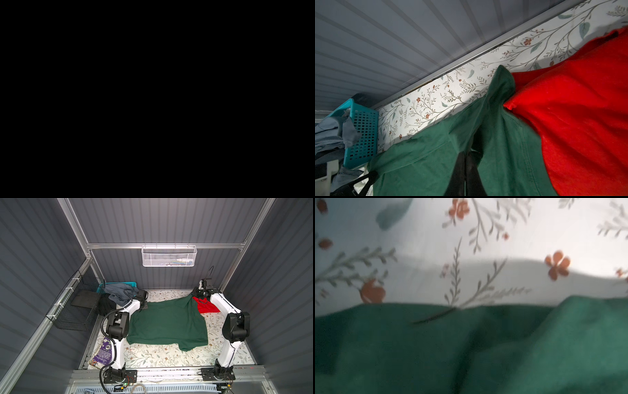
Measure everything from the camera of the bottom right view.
Range to point (419,275)?

143 mm

Does point (320,207) lie beyond 260 mm of the camera?

Nope

what is distance of point (572,287) to the camera

157 mm

Checking: how far is point (381,260) from my camera right now?

141 mm

how far apart point (320,207) and point (381,260)

51 mm

What's the distance to point (516,294) from the camera position?

150 mm

how far away is point (487,266) from the camera in this shot

150 mm

Guess how far point (611,209) is from the lens.

168 mm

